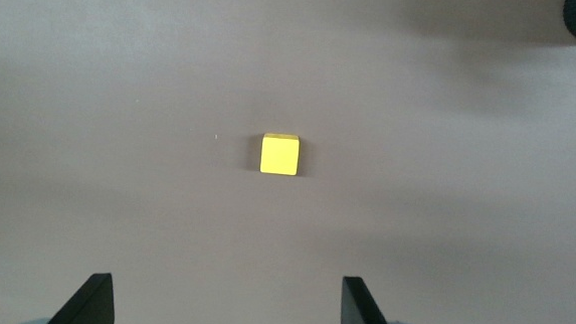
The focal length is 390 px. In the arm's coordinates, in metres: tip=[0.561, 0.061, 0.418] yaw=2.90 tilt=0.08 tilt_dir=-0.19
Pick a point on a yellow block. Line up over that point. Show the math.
Yellow block: at (279, 148)
Where the gripper would land: (268, 155)
Offset right in the image ≈ 0.015 m
Offset up in the image ≈ 0.009 m
Image right, in the arm's axes = (cos(yaw), sin(yaw)) = (cos(2.90), sin(2.90)) = (-0.971, 0.239)
Image up, in the arm's axes = (-sin(yaw), cos(yaw)) = (-0.239, -0.971)
Move = offset right × image right + offset up × image up = 0.015 × (-0.971, 0.239) + 0.009 × (-0.239, -0.971) = (-0.017, -0.005) m
Target = tip + move = (0.561, 0.061) + (-0.017, -0.005) = (0.544, 0.056) m
Length of the move = √((-0.017)² + (-0.005)²) = 0.018 m
Already lined up (within 0.02 m)? 0.018 < 0.02, so yes
